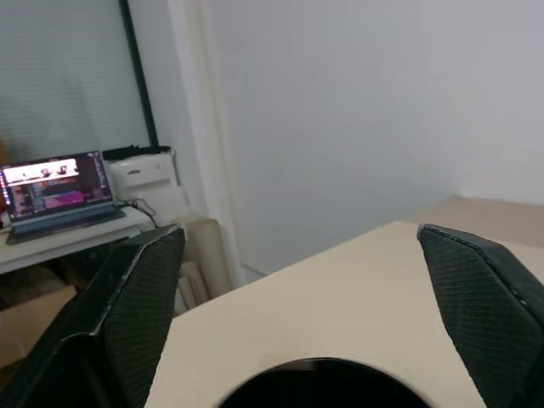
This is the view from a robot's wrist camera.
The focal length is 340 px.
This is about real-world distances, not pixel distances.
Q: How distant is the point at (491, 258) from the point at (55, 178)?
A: 57.9 inches
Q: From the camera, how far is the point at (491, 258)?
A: 2.8 inches
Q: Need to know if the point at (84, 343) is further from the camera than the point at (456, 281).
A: Nope
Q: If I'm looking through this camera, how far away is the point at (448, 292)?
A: 3.4 inches
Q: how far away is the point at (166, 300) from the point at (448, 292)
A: 2.9 inches
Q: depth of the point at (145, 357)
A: 2.8 inches
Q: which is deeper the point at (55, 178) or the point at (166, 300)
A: The point at (55, 178)
